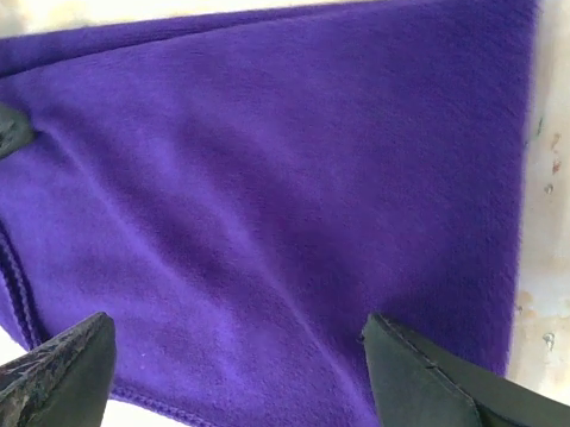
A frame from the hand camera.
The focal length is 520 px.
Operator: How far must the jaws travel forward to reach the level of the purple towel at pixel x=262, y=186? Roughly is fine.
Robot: 4 cm
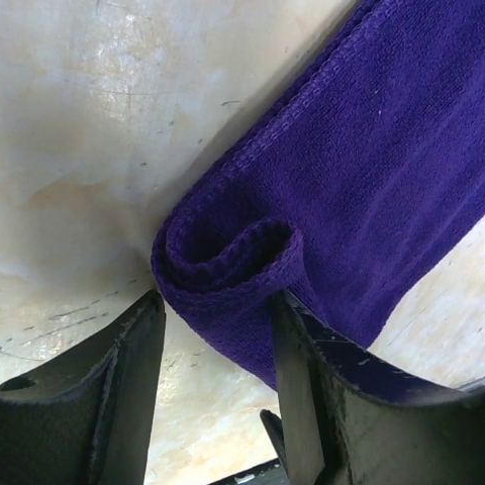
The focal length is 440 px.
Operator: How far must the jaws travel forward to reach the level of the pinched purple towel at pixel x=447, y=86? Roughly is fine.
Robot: 7 cm
